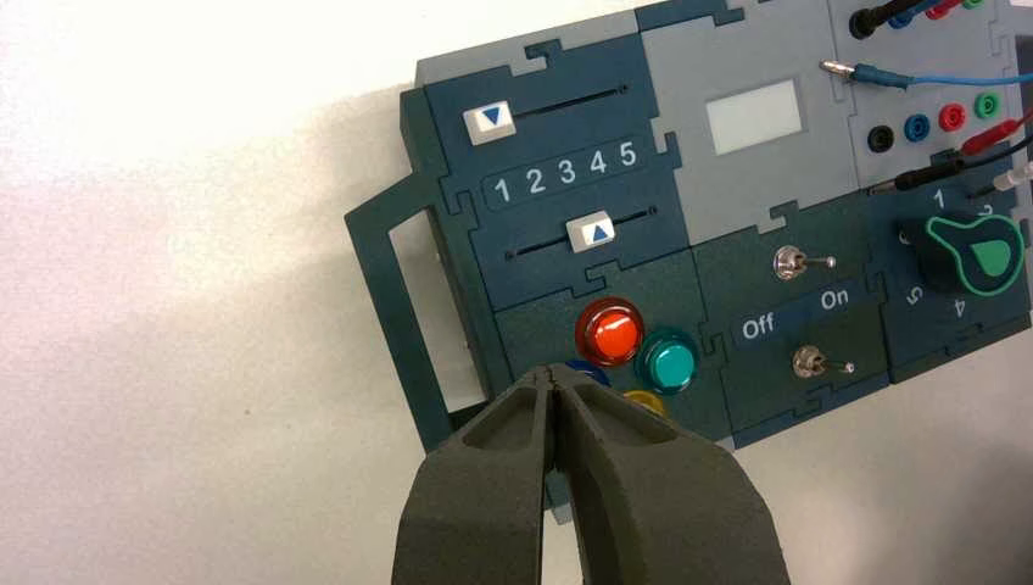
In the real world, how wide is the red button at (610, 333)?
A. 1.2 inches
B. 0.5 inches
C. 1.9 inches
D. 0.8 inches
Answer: A
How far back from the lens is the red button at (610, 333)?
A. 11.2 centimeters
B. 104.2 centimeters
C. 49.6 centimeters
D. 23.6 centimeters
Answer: D
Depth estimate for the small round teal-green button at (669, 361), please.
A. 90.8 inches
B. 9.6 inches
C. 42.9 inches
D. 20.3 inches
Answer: B
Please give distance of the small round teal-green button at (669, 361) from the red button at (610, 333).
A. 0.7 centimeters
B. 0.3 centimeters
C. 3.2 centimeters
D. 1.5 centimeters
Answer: C
